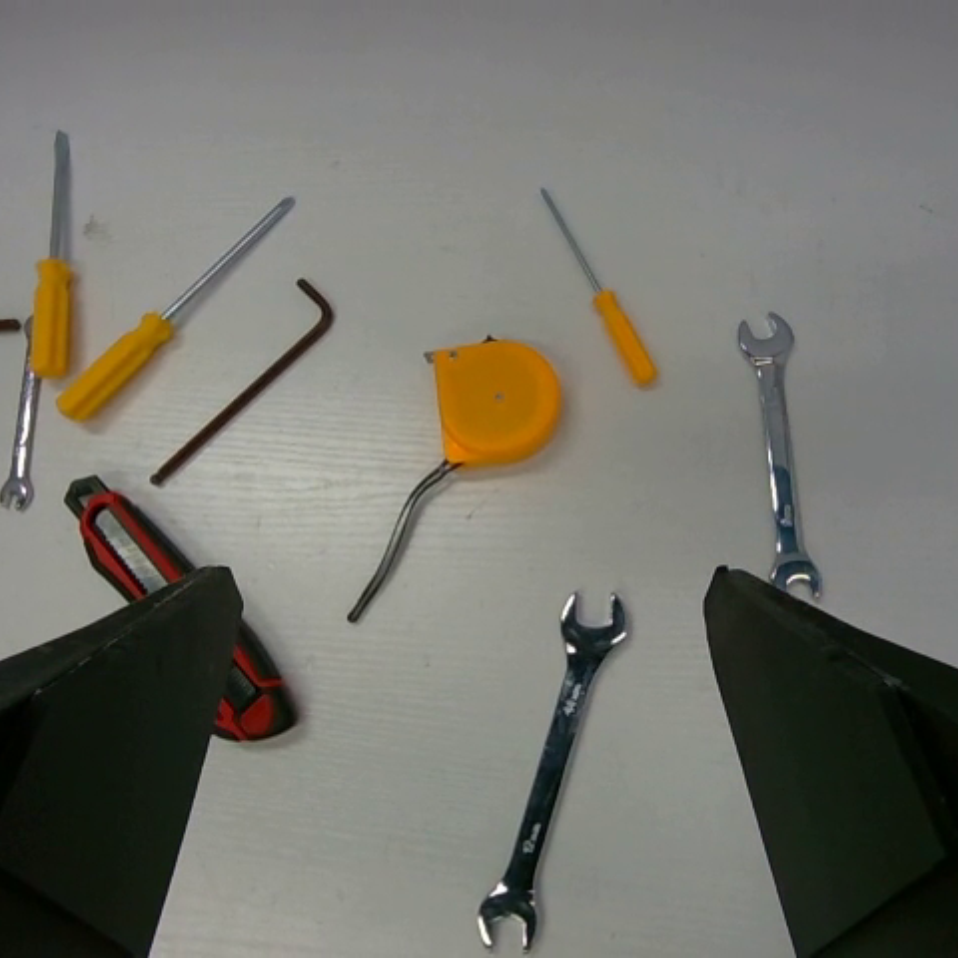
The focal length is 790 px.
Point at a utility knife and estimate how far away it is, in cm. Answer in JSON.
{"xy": [136, 549], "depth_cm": 36.2}
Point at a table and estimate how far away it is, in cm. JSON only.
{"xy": [953, 120], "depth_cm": 38.5}
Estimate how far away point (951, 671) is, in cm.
9.2
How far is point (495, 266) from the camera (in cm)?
39.6
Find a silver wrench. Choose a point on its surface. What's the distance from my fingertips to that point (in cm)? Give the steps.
Where the fingertips would meet: pixel (466, 586), depth ≈ 14.9 cm
Silver wrench: pixel (557, 767), depth ≈ 32.5 cm
Ahead = object depth - fingertip depth = 32.5 - 14.9 = 17.6 cm
Right of the fingertips ≈ 3.8 cm
Down from the fingertips ≈ 10.0 cm
Total distance = √(ahead² + right² + down²) = √(17.6² + 3.8² + 10.0²) = 20.6 cm
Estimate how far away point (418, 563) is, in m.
0.36
